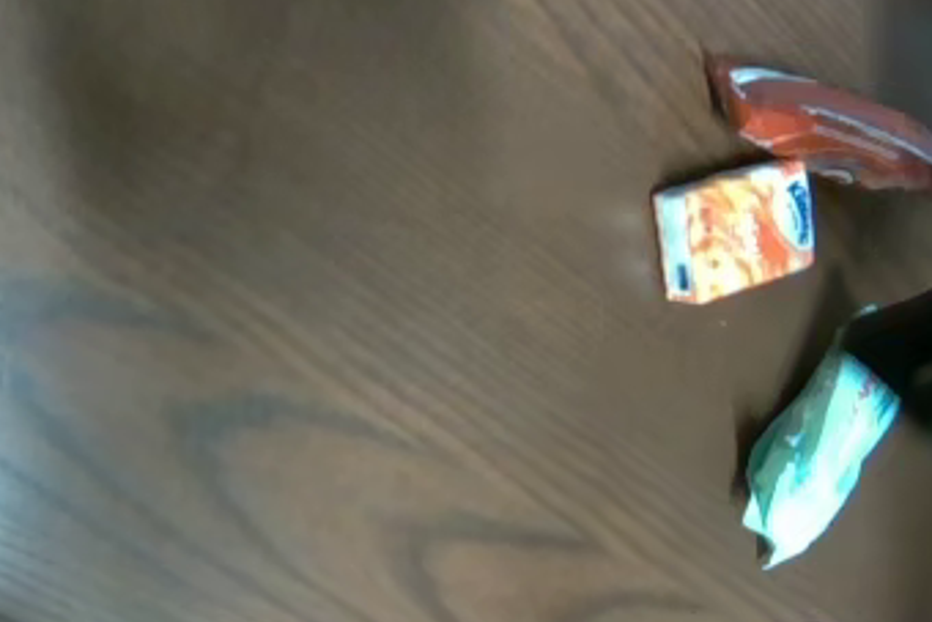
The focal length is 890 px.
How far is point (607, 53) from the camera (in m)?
0.403
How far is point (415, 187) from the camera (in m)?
0.376
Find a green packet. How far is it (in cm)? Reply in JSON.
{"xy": [823, 434], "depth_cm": 43.9}
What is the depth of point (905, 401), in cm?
30.9
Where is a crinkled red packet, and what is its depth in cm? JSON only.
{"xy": [862, 146], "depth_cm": 43.9}
